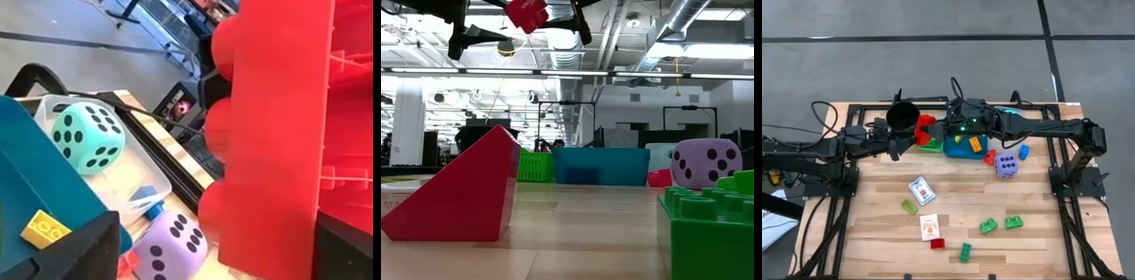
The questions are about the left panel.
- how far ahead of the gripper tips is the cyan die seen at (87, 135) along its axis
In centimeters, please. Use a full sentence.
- The axial distance from the jaws to the cyan die seen at (87, 135) is 40.7 cm.
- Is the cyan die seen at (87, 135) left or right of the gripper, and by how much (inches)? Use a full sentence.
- The lateral offset of the cyan die seen at (87, 135) from the gripper fingertips is 5.6 in to the left.
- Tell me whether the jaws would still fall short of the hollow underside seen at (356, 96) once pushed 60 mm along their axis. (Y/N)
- N.
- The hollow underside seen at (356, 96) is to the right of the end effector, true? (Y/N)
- Y.
